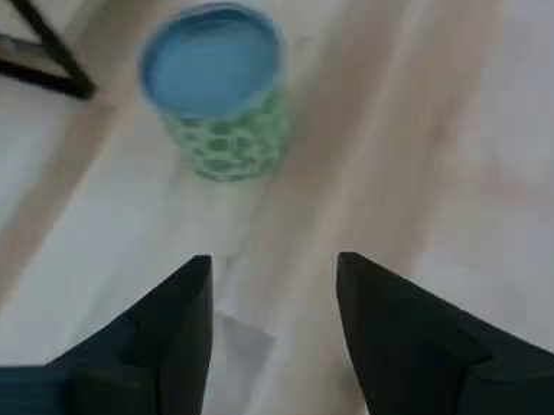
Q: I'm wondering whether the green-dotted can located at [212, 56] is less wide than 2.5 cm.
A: no
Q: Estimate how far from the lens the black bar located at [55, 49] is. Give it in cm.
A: 24.4 cm
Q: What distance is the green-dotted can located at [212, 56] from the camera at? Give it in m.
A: 0.211 m
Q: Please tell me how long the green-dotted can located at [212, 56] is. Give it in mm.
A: 84 mm
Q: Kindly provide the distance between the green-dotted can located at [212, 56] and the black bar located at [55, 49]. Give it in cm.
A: 9.2 cm
